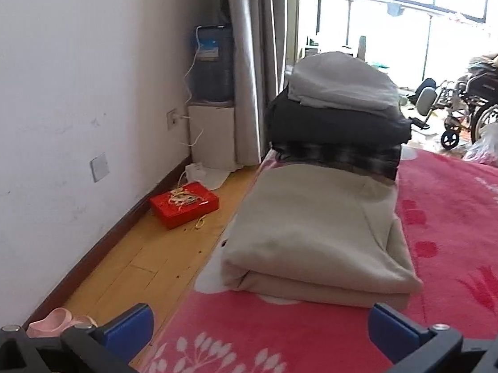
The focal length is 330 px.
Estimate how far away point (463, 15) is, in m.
2.285
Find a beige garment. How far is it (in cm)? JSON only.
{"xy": [316, 234], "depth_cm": 41.8}
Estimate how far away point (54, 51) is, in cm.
72.8
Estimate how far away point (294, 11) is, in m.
1.623
